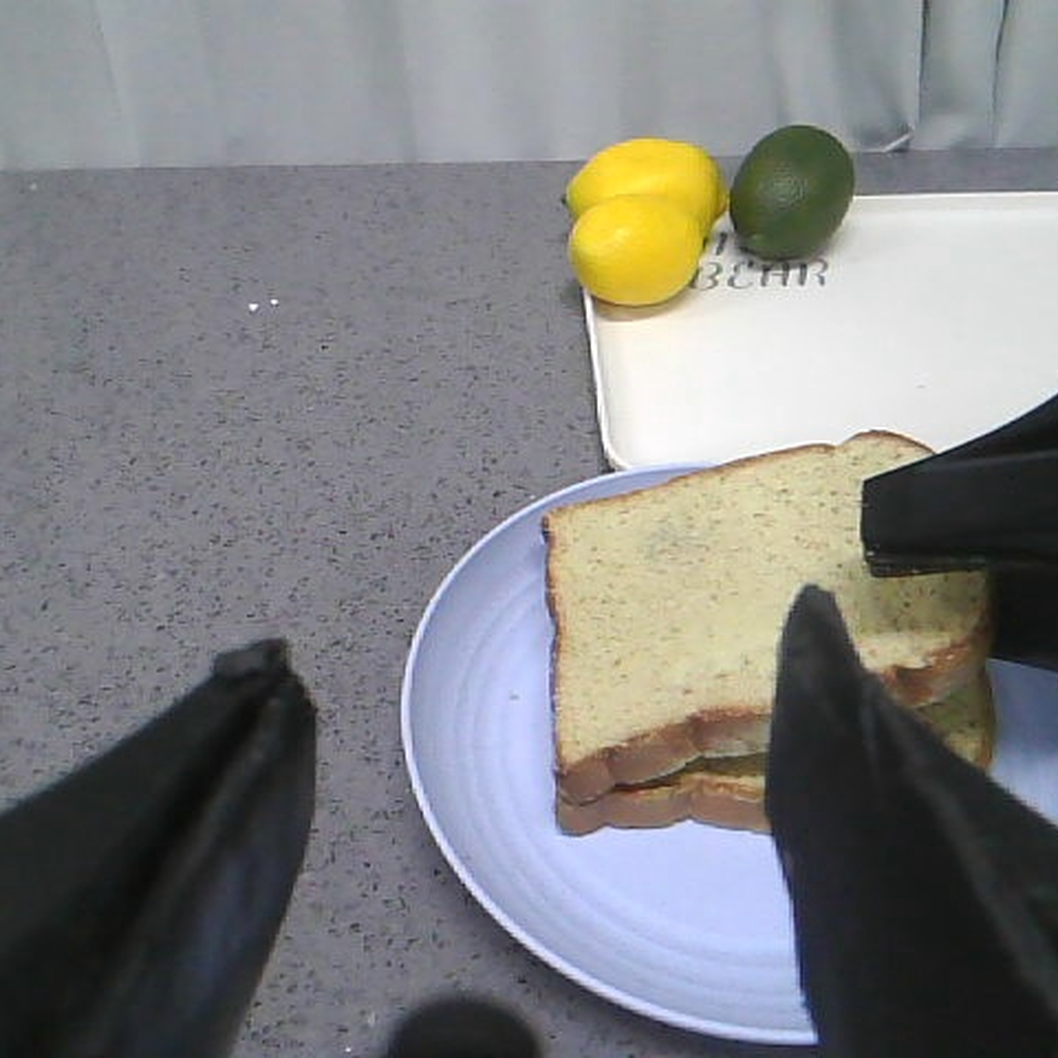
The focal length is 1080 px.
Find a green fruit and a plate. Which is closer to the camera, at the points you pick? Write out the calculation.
Green fruit: at (794, 186), depth ≈ 58.9 cm
Plate: at (499, 730), depth ≈ 36.7 cm
Compare the depths: 36.7 < 58.9
Answer: plate
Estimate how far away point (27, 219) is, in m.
0.665
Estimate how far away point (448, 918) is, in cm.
32.4
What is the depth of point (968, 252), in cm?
63.4
